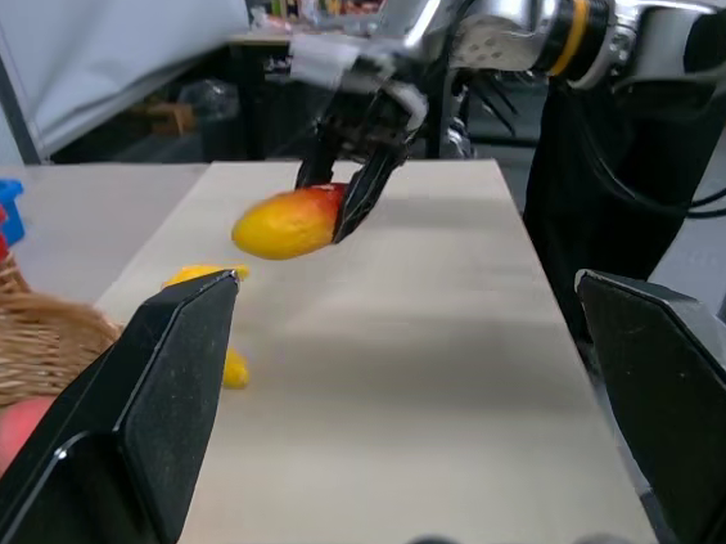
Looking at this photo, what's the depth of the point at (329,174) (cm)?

I'd say 37 centimetres.

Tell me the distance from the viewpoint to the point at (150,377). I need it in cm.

Approximately 7 centimetres.

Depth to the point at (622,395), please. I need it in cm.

I'd say 9 centimetres.

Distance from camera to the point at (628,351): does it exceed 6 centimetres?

Yes

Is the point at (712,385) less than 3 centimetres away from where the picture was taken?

No

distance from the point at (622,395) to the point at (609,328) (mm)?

Roughly 12 millimetres.

